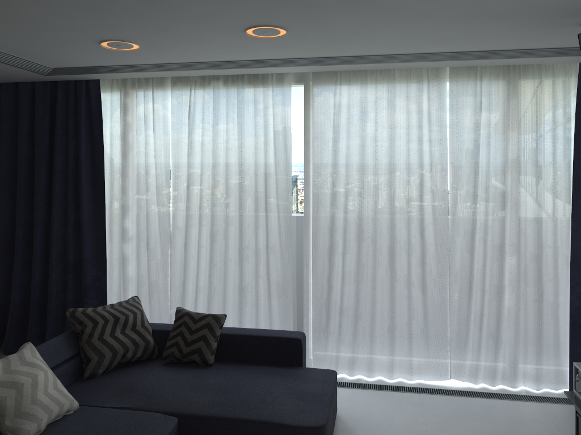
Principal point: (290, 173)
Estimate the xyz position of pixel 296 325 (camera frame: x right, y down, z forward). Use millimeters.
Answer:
(52, 1345, 4412)

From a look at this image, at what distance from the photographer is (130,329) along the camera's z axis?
362 cm

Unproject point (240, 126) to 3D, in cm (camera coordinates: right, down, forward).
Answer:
(-43, -41, 435)

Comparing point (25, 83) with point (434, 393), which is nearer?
point (434, 393)

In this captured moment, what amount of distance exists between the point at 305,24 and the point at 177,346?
241cm

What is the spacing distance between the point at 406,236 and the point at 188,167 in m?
1.96

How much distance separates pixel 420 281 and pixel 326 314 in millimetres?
821

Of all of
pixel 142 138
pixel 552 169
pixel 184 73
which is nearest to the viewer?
pixel 552 169

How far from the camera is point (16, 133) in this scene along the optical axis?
4.73 m

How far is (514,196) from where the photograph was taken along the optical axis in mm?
3973

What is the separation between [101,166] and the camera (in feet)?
15.0

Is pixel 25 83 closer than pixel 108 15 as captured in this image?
No

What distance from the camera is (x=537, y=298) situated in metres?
3.89

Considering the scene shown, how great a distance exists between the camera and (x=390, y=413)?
3.54 m

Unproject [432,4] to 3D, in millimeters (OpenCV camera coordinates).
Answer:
(719, -852, 2537)

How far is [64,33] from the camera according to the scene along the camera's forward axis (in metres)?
3.05

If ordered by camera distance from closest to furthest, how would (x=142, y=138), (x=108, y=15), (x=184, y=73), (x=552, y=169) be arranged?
1. (x=108, y=15)
2. (x=552, y=169)
3. (x=184, y=73)
4. (x=142, y=138)

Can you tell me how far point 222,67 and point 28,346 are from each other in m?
2.35

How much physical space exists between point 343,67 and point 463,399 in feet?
8.89

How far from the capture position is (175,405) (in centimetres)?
298

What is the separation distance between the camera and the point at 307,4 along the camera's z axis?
2.54 meters

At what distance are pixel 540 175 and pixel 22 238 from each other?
453cm

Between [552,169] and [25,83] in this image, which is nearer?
[552,169]
